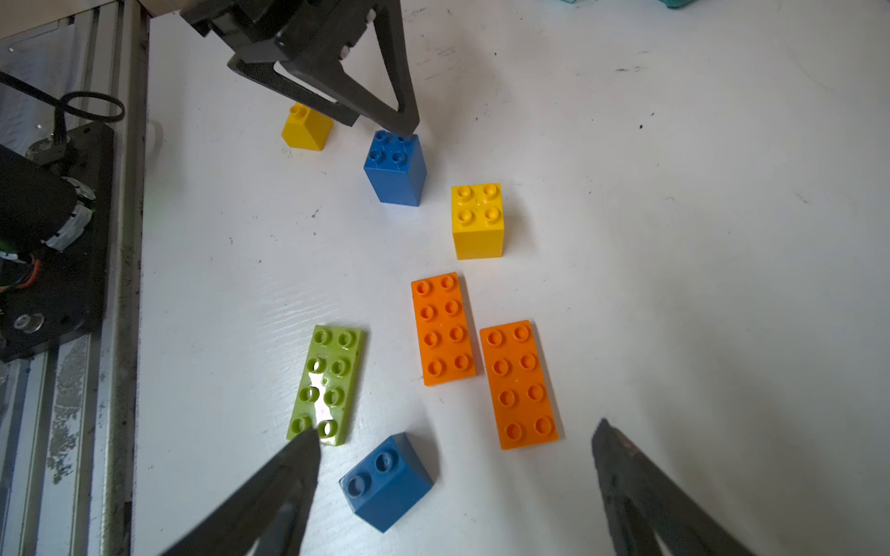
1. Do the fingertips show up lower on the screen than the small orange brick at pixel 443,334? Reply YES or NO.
YES
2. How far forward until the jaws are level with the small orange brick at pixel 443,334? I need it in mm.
99
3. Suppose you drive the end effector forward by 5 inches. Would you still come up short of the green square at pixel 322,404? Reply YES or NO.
NO
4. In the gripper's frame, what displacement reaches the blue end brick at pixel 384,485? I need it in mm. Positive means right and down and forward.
[-31, 61, 27]
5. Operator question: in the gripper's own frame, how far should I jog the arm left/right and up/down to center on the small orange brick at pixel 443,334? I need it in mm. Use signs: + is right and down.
[-5, 33]
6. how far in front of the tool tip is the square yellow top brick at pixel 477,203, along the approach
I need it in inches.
5.3
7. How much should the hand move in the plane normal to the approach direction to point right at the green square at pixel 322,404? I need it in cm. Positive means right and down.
[-7.9, 6.4]
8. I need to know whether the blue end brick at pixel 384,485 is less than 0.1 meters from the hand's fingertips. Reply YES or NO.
YES
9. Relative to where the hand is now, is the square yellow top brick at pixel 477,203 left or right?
right
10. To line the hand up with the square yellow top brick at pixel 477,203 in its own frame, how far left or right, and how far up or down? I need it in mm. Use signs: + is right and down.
[17, -36]
